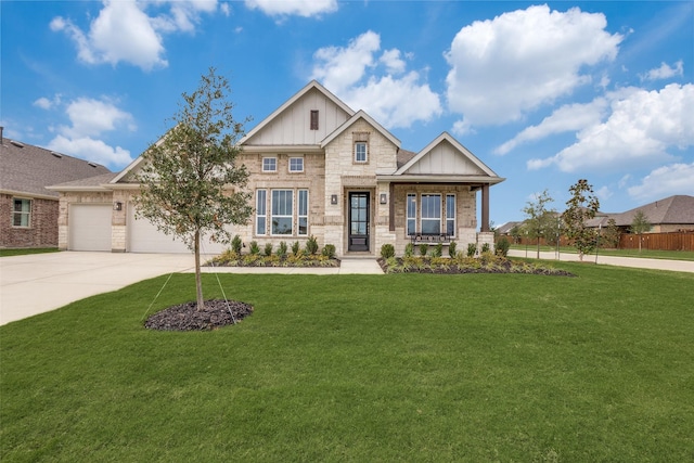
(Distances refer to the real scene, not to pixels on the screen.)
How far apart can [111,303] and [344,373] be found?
18.0ft

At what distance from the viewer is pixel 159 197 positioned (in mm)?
5305

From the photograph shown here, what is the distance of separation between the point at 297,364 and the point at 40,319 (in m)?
4.85

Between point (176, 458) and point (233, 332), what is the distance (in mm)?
2487

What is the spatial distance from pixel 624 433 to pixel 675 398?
1114 millimetres

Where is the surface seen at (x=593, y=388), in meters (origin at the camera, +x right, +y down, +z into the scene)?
(2.65, 1.69, 3.48)

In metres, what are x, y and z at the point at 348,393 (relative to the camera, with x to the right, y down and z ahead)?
(0.02, 1.65, 3.30)

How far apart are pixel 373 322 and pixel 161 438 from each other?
335 cm

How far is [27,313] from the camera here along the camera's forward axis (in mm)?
5820

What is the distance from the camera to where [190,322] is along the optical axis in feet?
17.4

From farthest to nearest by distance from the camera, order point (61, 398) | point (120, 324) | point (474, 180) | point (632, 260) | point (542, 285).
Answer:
point (632, 260), point (474, 180), point (542, 285), point (120, 324), point (61, 398)

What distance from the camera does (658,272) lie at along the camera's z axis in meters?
11.7

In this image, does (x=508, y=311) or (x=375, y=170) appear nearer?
(x=508, y=311)

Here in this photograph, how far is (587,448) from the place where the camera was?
2646mm

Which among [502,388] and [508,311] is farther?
[508,311]

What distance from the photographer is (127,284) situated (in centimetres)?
823

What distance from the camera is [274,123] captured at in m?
15.6

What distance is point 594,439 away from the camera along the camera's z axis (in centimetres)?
274

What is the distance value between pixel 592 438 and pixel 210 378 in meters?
3.71

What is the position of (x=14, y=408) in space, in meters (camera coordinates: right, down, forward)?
(-3.19, 1.70, 3.11)

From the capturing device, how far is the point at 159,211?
5410 millimetres

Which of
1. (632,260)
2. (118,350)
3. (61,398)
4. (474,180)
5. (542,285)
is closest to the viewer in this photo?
(61,398)

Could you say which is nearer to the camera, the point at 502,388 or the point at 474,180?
the point at 502,388
